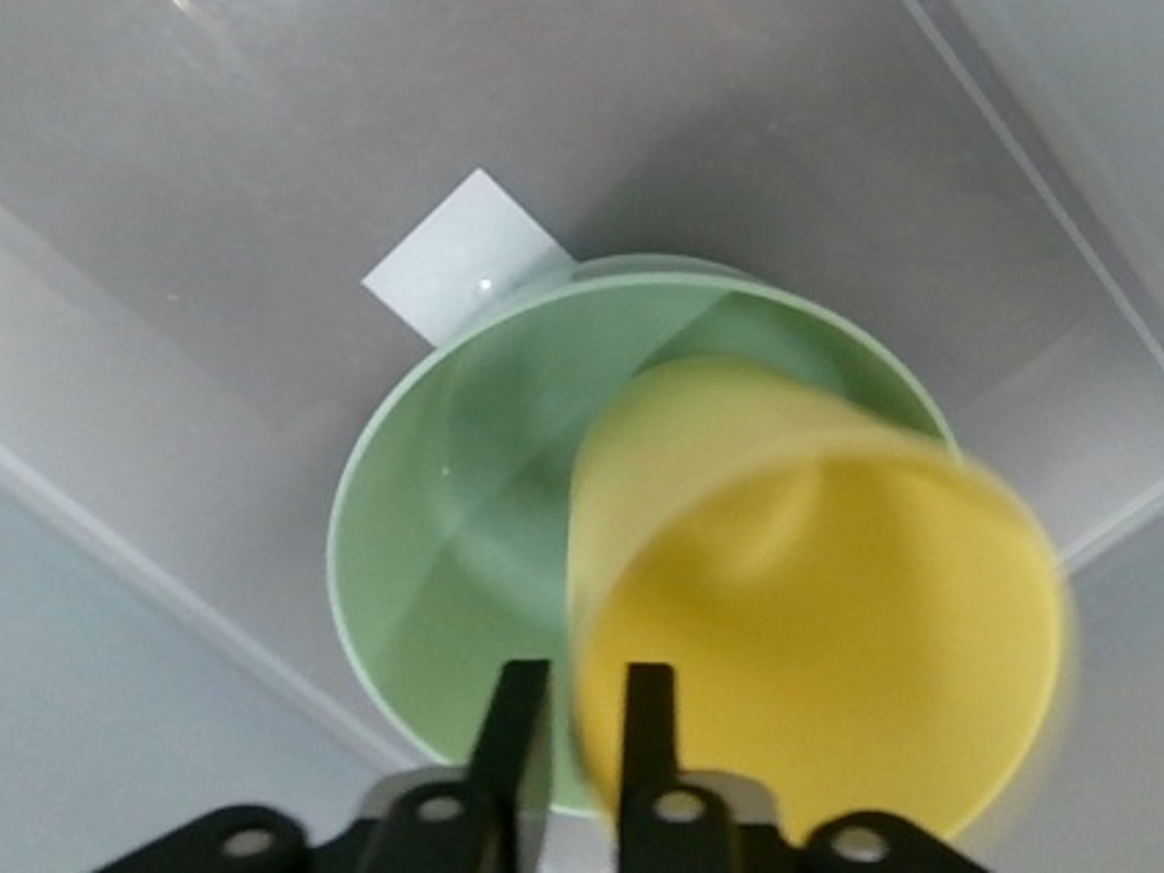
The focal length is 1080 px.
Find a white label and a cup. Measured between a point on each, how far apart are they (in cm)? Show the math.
White label: at (466, 261), depth ≈ 22.3 cm
Cup: at (824, 616), depth ≈ 20.4 cm
Offset in the image plane ≈ 9.9 cm
Depth offset = 22.3 − 20.4 = 1.9 cm
Distance = √(offset in the image plane² + depth offset²) = √(9.9² + 1.9²) = 10.1 cm
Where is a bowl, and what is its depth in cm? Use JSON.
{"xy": [455, 500], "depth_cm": 24.3}
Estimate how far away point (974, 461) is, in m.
0.25
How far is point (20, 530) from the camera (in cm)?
23.2
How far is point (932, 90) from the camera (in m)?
0.22
